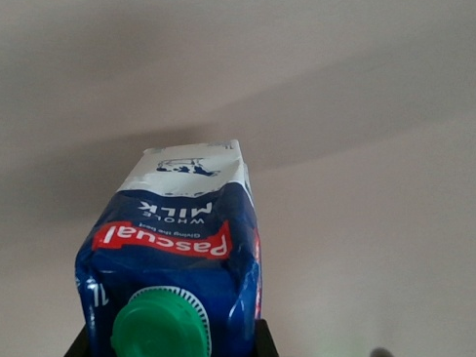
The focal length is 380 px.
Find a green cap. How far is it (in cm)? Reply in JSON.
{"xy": [161, 337], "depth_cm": 12.4}
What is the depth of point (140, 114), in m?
0.365
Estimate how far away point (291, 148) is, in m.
0.389
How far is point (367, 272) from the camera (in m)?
0.482
